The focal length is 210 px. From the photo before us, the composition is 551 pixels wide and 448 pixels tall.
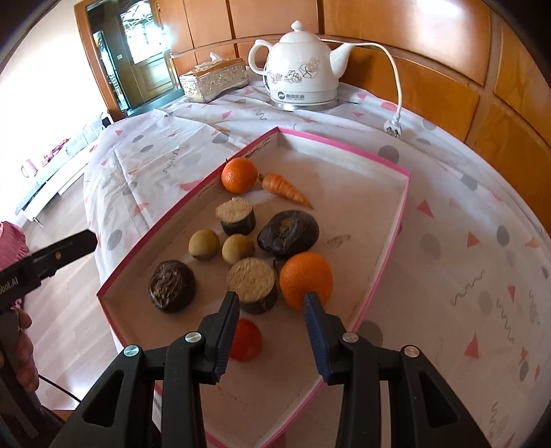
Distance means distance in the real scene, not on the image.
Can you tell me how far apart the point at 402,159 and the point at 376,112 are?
192mm

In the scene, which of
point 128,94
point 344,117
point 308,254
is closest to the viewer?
point 308,254

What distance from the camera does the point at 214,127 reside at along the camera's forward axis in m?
0.344

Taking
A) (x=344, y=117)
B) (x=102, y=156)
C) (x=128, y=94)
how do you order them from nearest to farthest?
(x=344, y=117)
(x=102, y=156)
(x=128, y=94)

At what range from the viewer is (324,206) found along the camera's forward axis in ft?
0.689

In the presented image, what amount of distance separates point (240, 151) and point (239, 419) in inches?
10.47

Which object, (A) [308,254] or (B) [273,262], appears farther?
(B) [273,262]

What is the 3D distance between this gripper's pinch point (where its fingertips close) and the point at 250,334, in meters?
0.029

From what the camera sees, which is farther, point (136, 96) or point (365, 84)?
point (136, 96)

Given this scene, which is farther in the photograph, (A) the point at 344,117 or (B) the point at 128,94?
(B) the point at 128,94

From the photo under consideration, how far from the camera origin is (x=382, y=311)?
151 millimetres

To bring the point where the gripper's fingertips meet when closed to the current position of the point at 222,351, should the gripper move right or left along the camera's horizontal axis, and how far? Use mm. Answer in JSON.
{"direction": "left", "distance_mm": 20}

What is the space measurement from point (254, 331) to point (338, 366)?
0.078 metres

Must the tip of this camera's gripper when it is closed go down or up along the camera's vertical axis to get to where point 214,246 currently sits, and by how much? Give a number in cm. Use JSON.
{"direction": "up", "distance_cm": 3.1}

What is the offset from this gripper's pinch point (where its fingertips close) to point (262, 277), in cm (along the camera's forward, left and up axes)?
(1.7, 0.7, 1.1)

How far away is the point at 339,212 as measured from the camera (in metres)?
0.204

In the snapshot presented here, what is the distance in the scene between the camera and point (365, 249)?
0.178 meters

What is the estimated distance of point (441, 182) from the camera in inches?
8.43

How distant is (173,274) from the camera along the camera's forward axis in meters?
0.157

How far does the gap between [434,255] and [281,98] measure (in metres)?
0.386

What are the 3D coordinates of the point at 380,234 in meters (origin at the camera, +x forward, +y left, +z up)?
(0.184, -0.105, 0.005)

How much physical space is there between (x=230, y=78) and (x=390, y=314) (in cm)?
64.4

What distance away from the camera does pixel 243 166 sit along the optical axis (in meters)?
0.207

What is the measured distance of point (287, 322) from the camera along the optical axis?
152 mm

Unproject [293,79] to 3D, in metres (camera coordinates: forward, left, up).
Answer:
(0.308, -0.041, 0.297)

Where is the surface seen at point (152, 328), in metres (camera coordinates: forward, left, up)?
(0.155, 0.105, -0.078)

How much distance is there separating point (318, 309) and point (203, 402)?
118 mm
